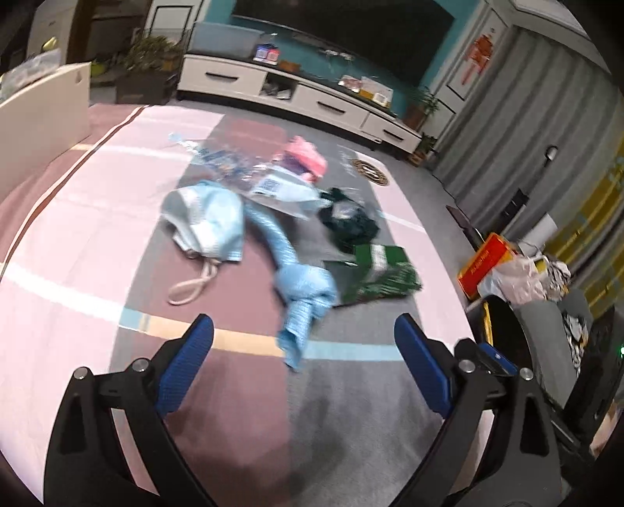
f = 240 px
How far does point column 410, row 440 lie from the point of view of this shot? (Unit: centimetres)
Somewhere near 14.1cm.

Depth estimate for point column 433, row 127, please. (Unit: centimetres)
Approximately 200.8cm.

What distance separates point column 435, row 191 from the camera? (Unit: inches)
Estimated at 78.0in.

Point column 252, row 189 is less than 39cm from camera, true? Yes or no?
Yes

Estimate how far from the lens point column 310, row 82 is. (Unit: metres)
Its depth is about 1.389m.

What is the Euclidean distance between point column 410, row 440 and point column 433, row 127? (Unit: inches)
I'd say 106.3in.

